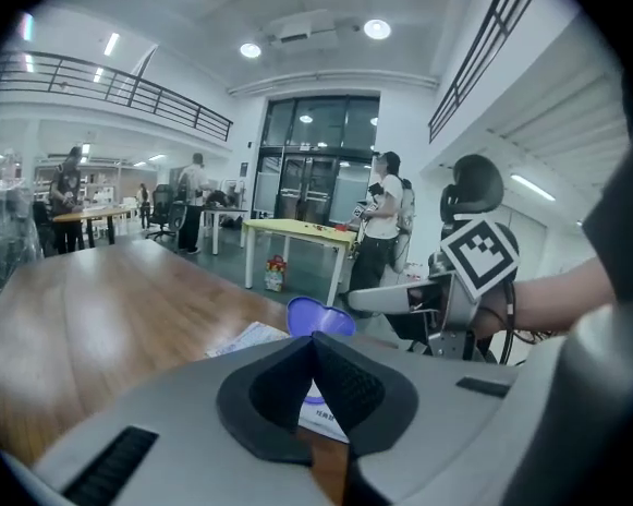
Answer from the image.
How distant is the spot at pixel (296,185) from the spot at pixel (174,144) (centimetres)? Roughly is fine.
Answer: It comes to 358 centimetres.
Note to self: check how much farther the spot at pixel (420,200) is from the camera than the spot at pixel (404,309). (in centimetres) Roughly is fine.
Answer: Roughly 337 centimetres farther from the camera.
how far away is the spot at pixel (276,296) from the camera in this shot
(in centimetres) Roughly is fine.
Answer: Around 172 centimetres.
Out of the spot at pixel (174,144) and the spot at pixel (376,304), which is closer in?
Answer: Going with the spot at pixel (376,304).
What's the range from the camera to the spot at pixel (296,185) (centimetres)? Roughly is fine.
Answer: It's about 453 centimetres away.
